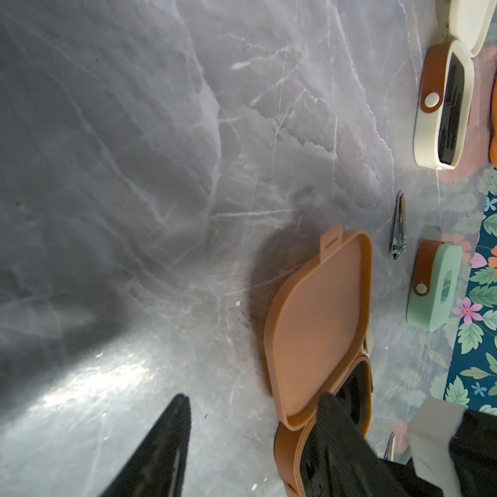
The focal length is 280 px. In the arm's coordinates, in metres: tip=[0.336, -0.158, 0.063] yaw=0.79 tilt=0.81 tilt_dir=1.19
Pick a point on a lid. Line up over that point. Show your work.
Lid: pixel (317, 318)
Going straight down, the gripper lands at: (185, 351)
Error right in the image ≈ 0.086 m
Error up in the image ≈ -0.006 m, after correcting for the viewing angle (in raw pixels, the point is above the landing spot)
Image right, in the arm's axes = (cos(yaw), sin(yaw)) = (cos(0.79), sin(0.79)) = (0.704, 0.710)
Image up, in the arm's axes = (-sin(yaw), cos(yaw)) = (-0.710, 0.704)
Move = error right × image right + error up × image up = 0.086 × (0.704, 0.710) + (-0.006) × (-0.710, 0.704) = (0.065, 0.057) m
Target = tip + move = (0.336, -0.158) + (0.065, 0.057) = (0.401, -0.101) m
Length of the move = √(0.065² + 0.057²) = 0.086 m
Already lined up (within 0.02 m)? 0.086 ≥ 0.02, so no
